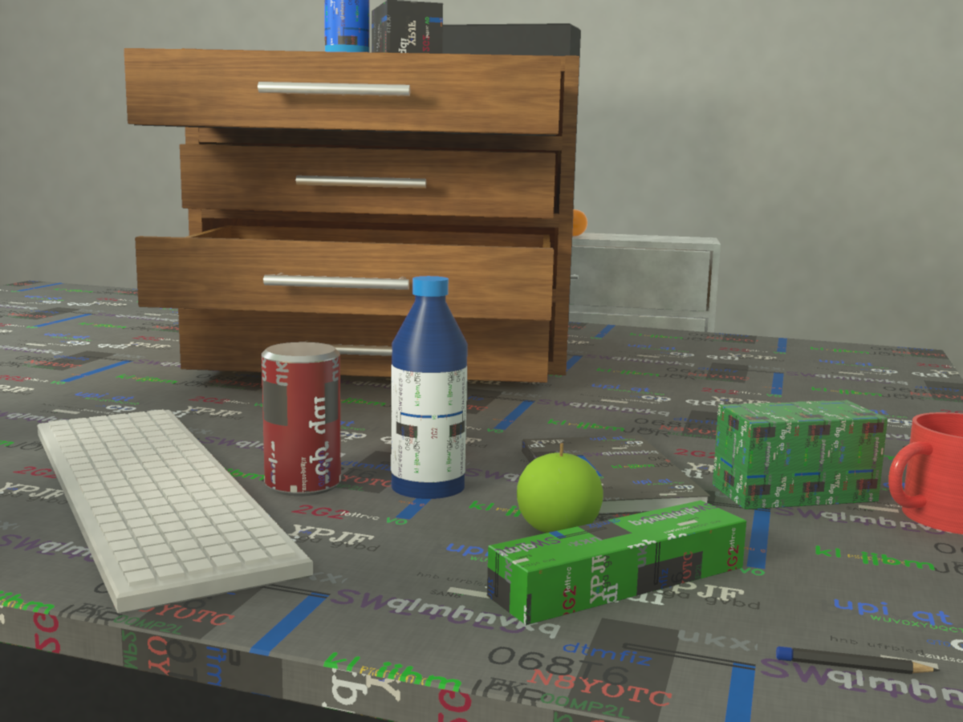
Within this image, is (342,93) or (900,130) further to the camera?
(900,130)

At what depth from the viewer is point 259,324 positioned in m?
1.214

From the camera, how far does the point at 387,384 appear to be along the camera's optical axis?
1.259 meters

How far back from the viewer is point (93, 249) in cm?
382.2

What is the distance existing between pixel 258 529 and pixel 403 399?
17.3cm

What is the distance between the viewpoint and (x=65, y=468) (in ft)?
2.876

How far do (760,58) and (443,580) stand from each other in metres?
2.978

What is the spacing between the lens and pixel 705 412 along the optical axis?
45.79 inches

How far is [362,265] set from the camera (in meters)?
1.071

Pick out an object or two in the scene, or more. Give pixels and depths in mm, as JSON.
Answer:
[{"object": "can", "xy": [301, 418], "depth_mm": 845}, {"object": "book", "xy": [625, 472], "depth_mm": 906}]

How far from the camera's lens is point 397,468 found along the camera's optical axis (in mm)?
871

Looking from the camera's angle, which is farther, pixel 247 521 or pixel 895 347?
pixel 895 347

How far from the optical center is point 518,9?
338.9 centimetres

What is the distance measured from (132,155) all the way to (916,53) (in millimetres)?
2715

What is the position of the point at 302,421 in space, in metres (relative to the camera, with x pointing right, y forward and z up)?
(-0.149, 0.846, -0.051)

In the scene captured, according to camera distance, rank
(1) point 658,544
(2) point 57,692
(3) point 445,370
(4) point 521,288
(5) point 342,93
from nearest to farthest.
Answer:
(1) point 658,544 → (3) point 445,370 → (5) point 342,93 → (4) point 521,288 → (2) point 57,692

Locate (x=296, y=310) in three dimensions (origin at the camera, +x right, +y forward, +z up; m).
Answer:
(-0.198, 1.085, 0.054)

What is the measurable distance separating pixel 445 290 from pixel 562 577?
0.294m
